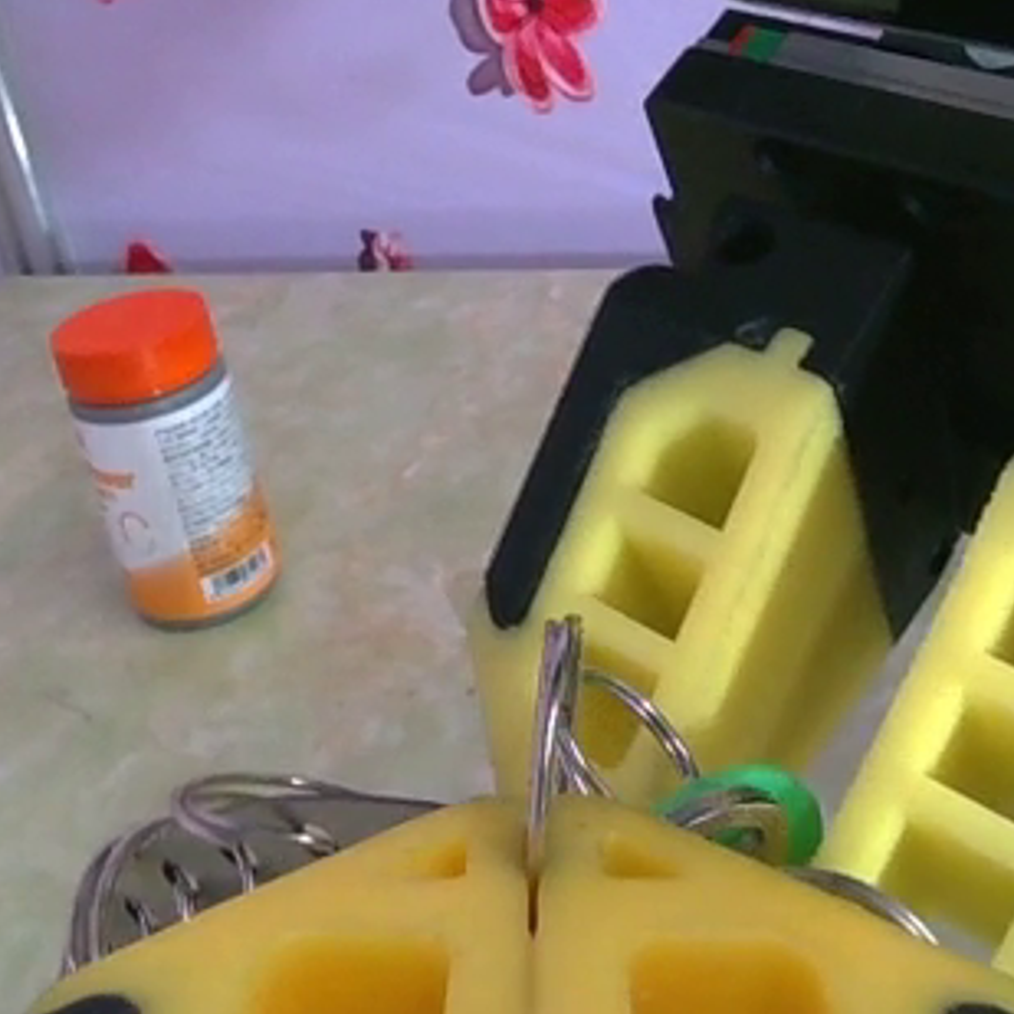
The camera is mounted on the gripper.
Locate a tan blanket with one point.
I don't see a tan blanket.

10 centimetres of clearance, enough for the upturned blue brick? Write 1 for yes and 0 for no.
I can't tell, because I don't see any upturned blue brick.

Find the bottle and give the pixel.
[169, 461]

